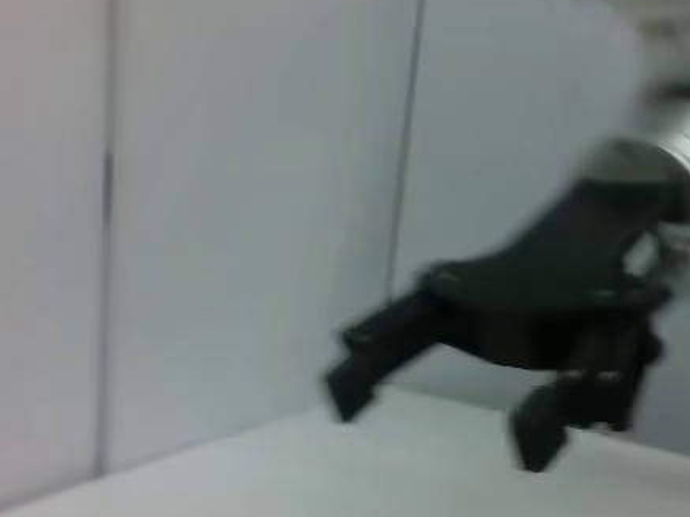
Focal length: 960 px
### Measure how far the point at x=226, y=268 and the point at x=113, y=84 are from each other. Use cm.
17 cm.

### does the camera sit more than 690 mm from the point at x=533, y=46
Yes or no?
Yes.

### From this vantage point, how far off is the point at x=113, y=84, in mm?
595 mm.

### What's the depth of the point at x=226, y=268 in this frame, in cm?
72 cm.

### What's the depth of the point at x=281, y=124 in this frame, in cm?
76 cm.

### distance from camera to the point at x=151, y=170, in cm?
63 cm.

